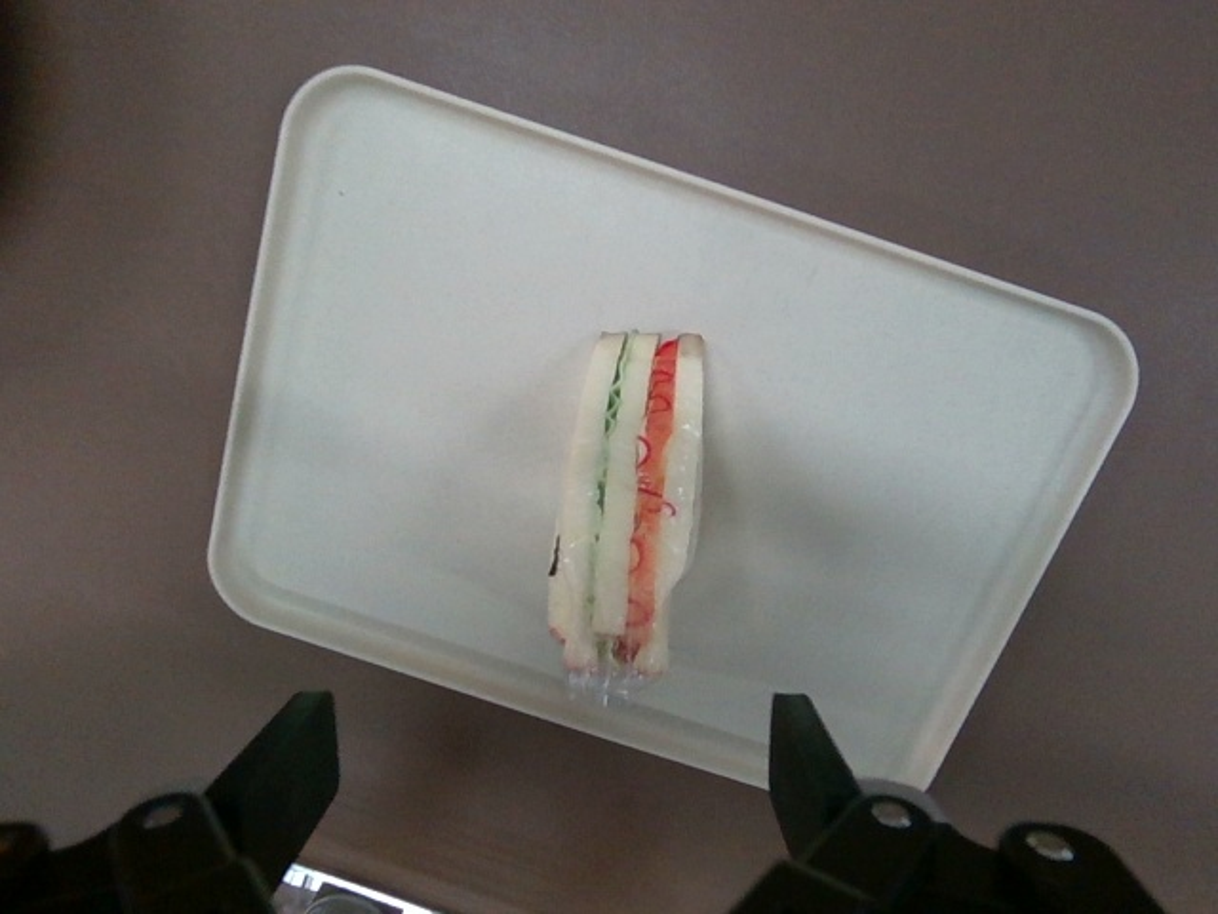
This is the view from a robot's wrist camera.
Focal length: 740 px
**Which of the sandwich or the cream tray near [381, 381] could be photographed in full against the smaller backdrop?
A: the cream tray
B: the sandwich**
B

**Would the sandwich take up less room on the table than the cream tray near [381, 381]?
A: no
B: yes**
B

